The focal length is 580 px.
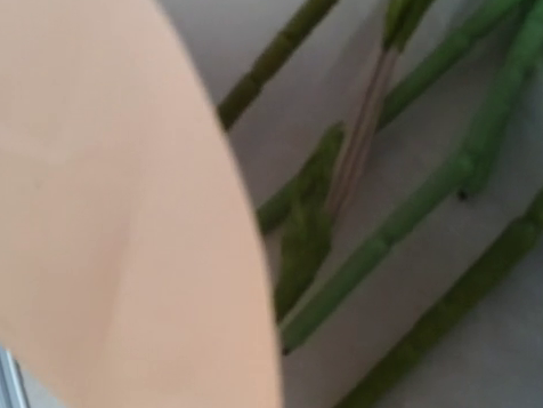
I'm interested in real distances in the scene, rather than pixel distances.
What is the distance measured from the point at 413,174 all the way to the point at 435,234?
0.014m

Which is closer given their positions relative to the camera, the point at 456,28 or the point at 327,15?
the point at 456,28

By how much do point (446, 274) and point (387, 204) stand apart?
20 millimetres

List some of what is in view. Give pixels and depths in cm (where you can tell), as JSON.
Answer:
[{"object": "peach sheet", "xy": [74, 190]}, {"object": "stems", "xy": [438, 200], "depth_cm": 11.3}]

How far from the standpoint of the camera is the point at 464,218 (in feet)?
0.366

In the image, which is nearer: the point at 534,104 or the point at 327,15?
the point at 534,104

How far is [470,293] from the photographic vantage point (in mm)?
109

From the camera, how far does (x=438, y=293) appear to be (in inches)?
4.48

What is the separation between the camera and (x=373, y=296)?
0.406 ft

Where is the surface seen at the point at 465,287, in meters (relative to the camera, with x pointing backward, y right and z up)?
(-0.110, 0.038, -0.016)

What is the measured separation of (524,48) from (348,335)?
70mm

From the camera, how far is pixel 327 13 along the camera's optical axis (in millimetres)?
137

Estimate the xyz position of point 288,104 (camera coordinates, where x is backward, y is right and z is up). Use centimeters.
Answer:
(-14.4, 0.4, 2.5)

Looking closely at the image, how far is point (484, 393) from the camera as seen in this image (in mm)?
106

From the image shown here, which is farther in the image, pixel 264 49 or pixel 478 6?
pixel 264 49

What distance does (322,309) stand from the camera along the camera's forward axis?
0.420 feet

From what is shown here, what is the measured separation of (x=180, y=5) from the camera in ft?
0.583
